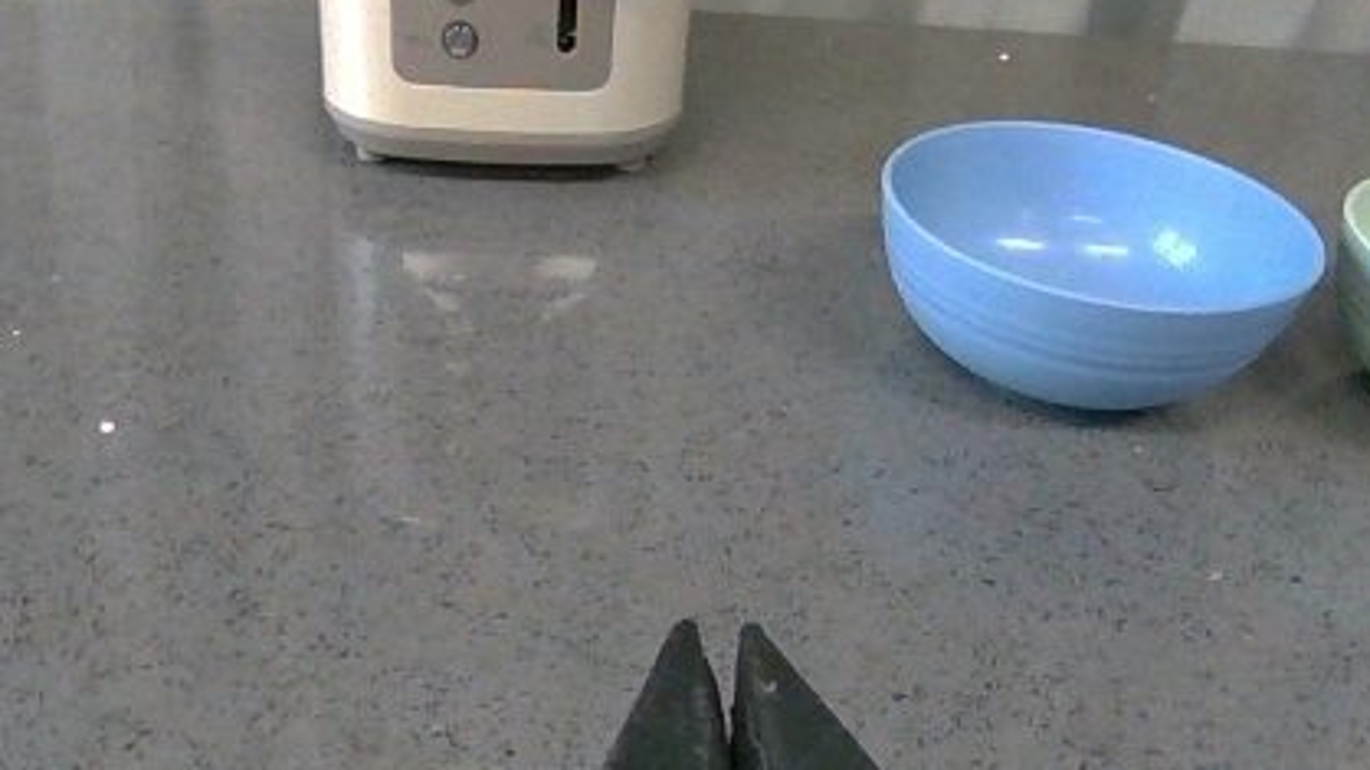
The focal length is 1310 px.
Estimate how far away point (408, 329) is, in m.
0.439
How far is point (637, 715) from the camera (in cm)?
8.7
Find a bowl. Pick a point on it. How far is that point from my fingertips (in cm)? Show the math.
Where the fingertips would meet: pixel (690, 671), depth ≈ 10.2 cm
Bowl: pixel (1106, 270), depth ≈ 45.9 cm
Forward = object depth − fingertip depth = 45.9 − 10.2 = 35.7 cm
Right of the fingertips ≈ 17.8 cm
Down from the fingertips ≈ -6.6 cm
Straight-line distance = √(forward² + right² + down²) = √(35.7² + 17.8² + (-6.6)²) = 40.4 cm
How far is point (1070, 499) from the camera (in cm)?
37.5
